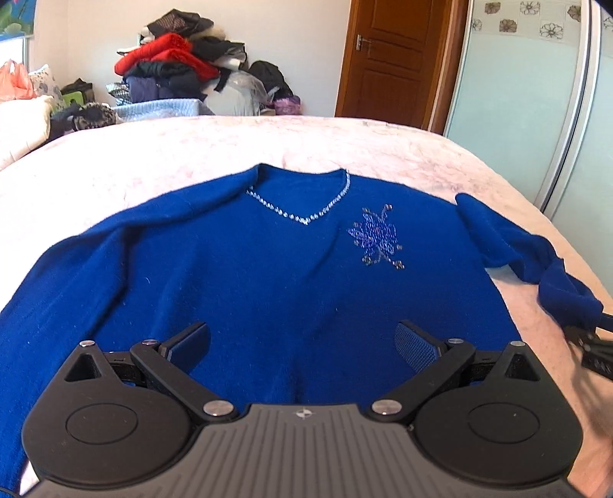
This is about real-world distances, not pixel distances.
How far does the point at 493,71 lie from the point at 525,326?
1.12m

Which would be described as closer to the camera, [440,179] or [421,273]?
[421,273]

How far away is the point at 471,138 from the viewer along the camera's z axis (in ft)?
3.34

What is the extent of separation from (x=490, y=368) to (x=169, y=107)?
1.01 m

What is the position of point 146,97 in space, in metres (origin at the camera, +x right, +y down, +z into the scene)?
(-0.886, -0.854, 1.239)

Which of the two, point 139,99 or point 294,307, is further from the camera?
point 139,99

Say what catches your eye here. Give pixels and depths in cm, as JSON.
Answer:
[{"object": "wooden door", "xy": [387, 58], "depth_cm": 175.9}, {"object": "royal-blue V-neck sweater", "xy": [268, 268], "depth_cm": 24.2}, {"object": "frosted sliding door", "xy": [529, 115], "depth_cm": 64.8}, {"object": "pink bed cover", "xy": [192, 146], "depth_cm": 46.4}]

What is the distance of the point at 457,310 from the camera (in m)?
0.22

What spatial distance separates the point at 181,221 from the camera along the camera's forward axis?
277mm

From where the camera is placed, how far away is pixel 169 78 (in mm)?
1251

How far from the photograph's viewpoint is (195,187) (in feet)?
1.02

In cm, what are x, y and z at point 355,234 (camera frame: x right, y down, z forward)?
(5.2, -1.7, 29.1)

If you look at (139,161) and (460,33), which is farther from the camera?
(460,33)

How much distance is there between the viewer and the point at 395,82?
189.1 cm

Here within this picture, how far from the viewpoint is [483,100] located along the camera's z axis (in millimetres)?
891

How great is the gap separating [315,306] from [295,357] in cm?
4.8

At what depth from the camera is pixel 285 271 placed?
0.24 m

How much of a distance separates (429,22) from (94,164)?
7.892 ft
